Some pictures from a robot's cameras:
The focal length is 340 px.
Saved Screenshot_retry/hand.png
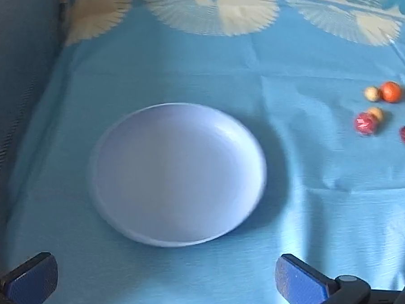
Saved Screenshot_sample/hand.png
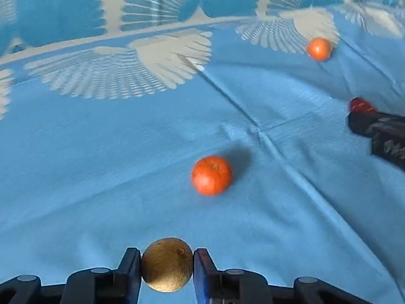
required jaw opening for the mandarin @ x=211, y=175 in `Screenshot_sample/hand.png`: 1.5 in
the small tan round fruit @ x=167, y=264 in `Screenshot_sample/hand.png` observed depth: 5.3 in
